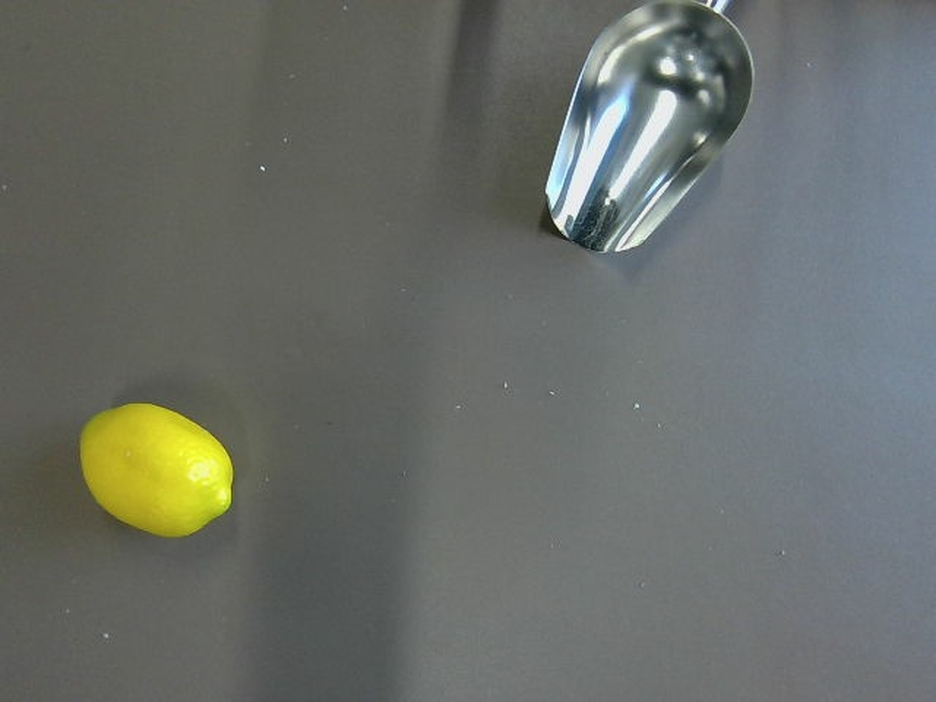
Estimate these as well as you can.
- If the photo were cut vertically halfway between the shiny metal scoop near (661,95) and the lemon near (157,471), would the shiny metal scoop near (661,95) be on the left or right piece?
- Right
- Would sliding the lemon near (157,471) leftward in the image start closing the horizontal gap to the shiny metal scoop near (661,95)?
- No
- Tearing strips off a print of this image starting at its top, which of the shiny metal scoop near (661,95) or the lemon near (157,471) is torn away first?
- The shiny metal scoop
